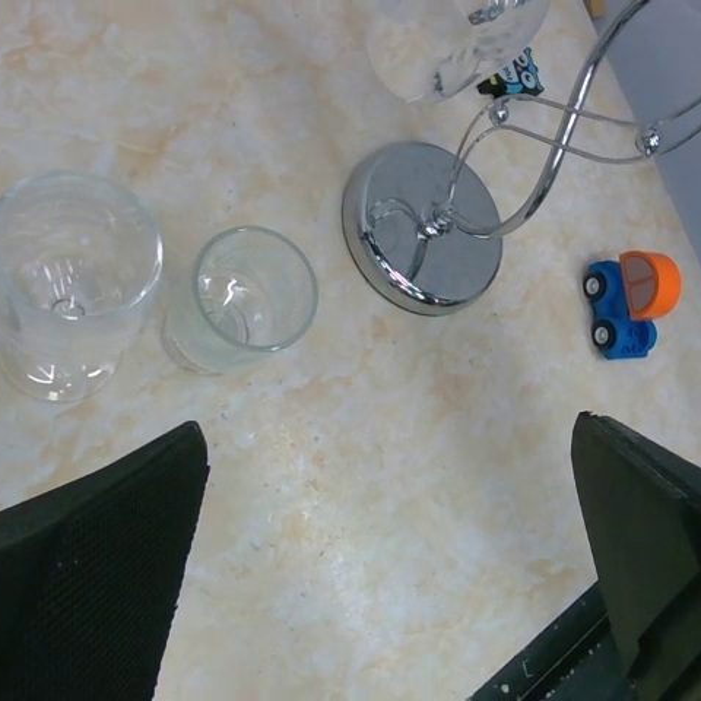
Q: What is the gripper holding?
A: The gripper isn't holding anything; its jaws are open and apart.
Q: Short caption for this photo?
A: Glassware and a toy on a tabletop
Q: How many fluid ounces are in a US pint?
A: There are 16 US fluid ounces in a US pint.
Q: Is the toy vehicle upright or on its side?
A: It appears to be standing on its side, with its wheels facing left in the image.
Q: How far past the fingertips, in the pointing direction, is the tumbler near (256, 292) (cm)? Tell me briefly.
A: 16.5 centimetres in the pointing direction.
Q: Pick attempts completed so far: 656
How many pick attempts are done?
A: So far, 656 pick attempts have been completed.
